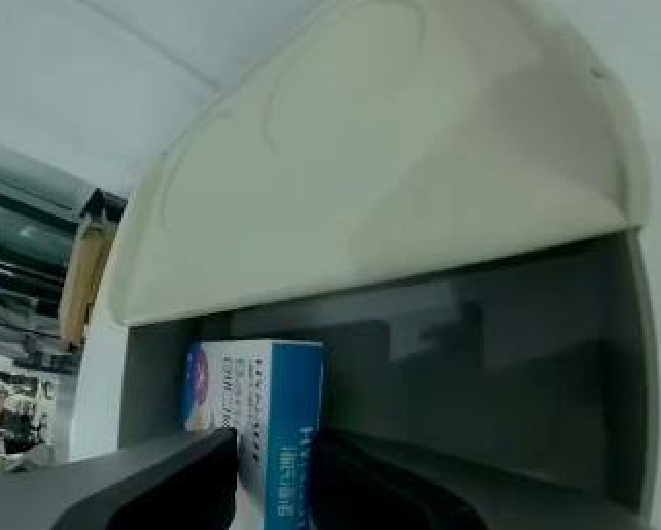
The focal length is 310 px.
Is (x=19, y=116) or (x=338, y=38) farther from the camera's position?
(x=19, y=116)

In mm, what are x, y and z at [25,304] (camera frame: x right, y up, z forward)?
(-2669, -327, 1950)

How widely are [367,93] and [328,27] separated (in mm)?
62

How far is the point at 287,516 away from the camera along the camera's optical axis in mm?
86

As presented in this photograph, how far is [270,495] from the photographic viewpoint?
8.6cm

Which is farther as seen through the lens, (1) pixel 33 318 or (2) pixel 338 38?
(1) pixel 33 318

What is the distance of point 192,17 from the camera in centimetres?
32.4

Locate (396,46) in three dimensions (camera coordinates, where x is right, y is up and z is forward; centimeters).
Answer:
(2.4, 7.1, 9.2)

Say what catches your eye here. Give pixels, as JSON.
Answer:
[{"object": "open box", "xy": [519, 357]}]

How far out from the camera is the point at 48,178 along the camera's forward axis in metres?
0.959

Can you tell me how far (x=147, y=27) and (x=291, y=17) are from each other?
7.76 inches

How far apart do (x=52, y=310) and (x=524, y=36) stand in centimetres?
319.8

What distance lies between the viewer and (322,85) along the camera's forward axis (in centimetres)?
11.1

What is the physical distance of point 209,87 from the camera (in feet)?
1.399

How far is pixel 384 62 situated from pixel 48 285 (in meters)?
2.607

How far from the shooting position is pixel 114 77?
0.373m

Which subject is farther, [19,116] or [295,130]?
[19,116]

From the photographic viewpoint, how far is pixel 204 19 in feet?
1.088
